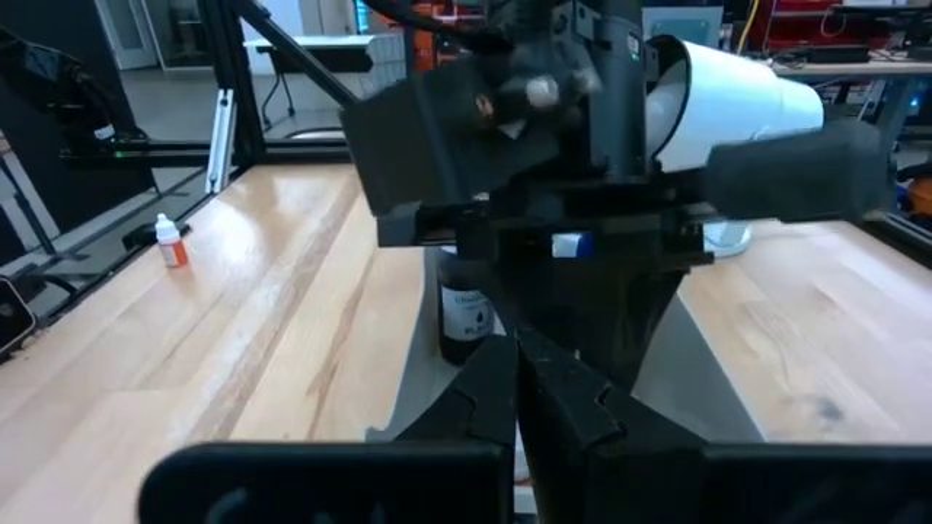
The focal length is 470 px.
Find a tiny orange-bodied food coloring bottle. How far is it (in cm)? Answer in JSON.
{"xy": [166, 232], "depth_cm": 41.9}
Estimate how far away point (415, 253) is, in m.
0.449
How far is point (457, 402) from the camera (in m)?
0.069
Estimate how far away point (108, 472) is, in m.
0.244
